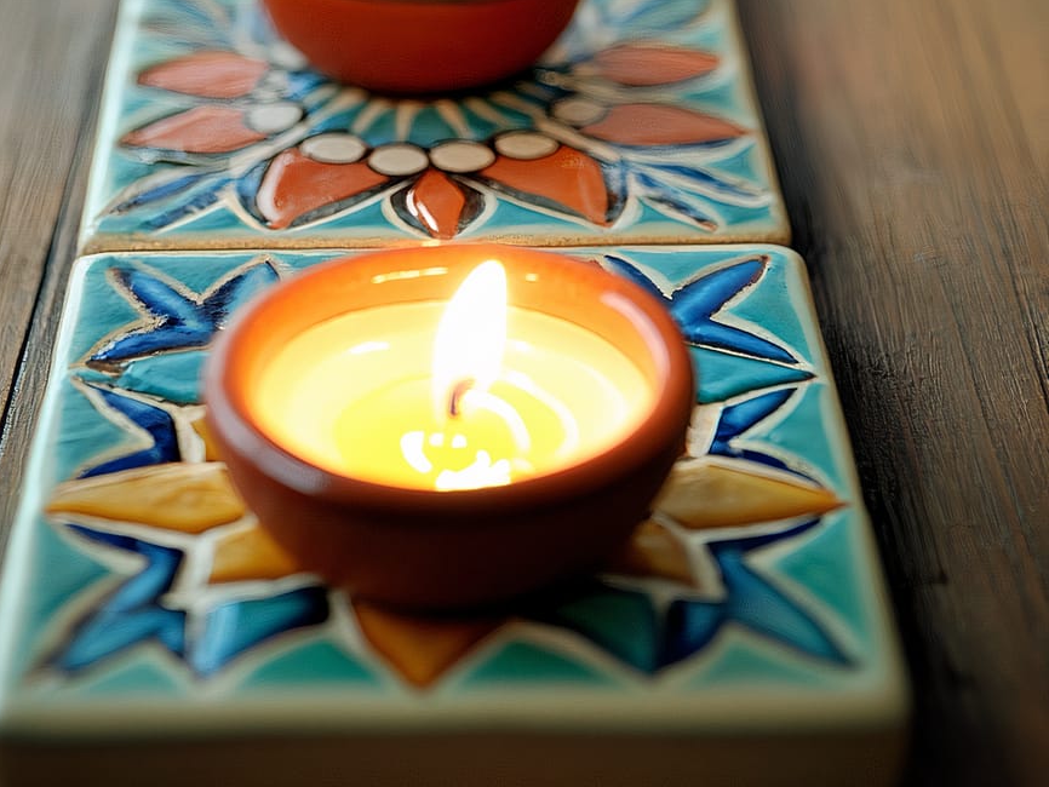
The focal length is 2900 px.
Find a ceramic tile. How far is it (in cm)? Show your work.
Position in the image: (403, 695)
Edges: (4, 586), (882, 593)
Apparent size = √((882 - 4)² + (593 - 586)²) = 878 px
Physical size ≈ 10.6 cm
Depth = focal length × physical size / apparent size = 2900 × 10.6 / 878 = 35.0 cm
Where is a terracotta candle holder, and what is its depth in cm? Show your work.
Position in the image: (452, 418)
Edges: (212, 429), (688, 411)
Apparent size = √((688 - 212)² + (429 - 411)²) = 476 px
Physical size ≈ 6.0 cm
Depth = focal length × physical size / apparent size = 2900 × 6.0 / 476 = 36.6 cm
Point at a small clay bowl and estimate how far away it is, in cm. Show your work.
Position in the image: (452, 521)
Edges: (223, 448), (684, 434)
Apparent size = √((684 - 223)² + (448 - 434)²) = 461 px
Physical size ≈ 5.4 cm
Depth = focal length × physical size / apparent size = 2900 × 5.4 / 461 = 34.0 cm
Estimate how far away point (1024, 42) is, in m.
0.52
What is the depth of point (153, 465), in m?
0.38
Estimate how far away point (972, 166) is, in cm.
47.6
